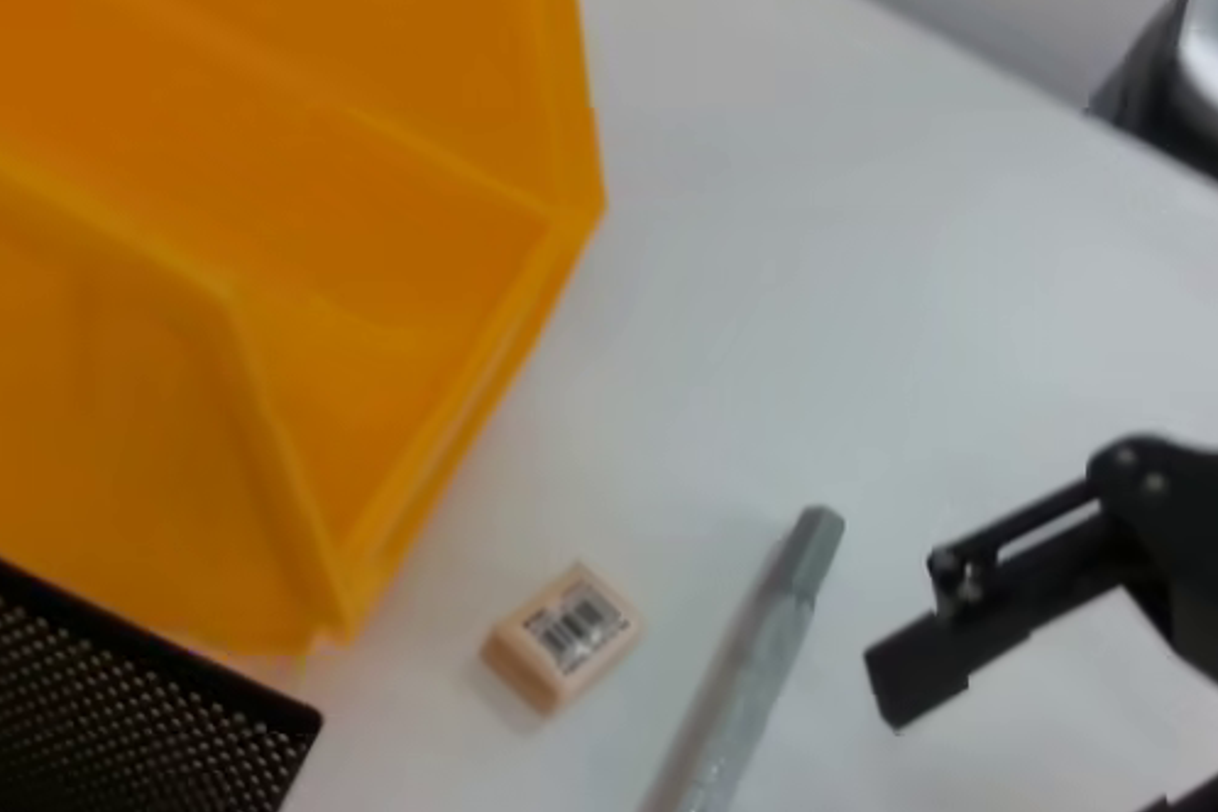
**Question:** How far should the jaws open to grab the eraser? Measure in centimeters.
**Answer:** Just about 2.4 centimetres.

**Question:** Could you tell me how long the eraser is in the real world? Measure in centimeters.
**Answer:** Approximately 3.4 centimetres.

